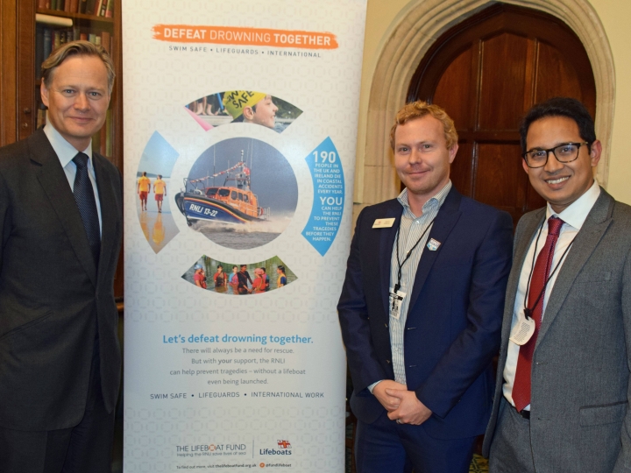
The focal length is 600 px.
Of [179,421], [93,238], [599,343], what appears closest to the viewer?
[599,343]

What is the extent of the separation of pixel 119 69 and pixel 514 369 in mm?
2572

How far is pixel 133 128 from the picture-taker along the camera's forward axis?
208 centimetres

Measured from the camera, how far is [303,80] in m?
2.12

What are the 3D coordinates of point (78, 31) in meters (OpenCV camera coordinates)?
(-1.28, -1.11, 3.23)

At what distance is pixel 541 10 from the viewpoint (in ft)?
9.50

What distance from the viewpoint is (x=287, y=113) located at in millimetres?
2133

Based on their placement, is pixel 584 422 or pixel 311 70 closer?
pixel 584 422

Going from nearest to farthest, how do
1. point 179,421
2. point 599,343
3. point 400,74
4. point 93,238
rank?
1. point 599,343
2. point 93,238
3. point 179,421
4. point 400,74

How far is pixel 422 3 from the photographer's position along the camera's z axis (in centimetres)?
319

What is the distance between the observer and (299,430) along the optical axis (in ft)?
7.27

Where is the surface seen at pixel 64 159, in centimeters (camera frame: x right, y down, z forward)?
(-76, -23, 180)

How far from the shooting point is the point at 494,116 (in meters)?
3.27

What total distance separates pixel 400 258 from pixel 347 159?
0.48 metres

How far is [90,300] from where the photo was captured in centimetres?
178

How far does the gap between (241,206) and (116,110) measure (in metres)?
1.46

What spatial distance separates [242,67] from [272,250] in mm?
652

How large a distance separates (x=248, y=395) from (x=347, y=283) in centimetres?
57

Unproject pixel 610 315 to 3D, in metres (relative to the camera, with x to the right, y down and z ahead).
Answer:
(0.71, 0.19, 1.43)

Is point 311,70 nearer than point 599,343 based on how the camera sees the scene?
No

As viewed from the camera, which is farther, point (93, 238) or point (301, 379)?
point (301, 379)

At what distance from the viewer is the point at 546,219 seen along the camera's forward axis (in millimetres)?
1678

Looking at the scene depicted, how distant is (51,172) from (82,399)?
26.6 inches
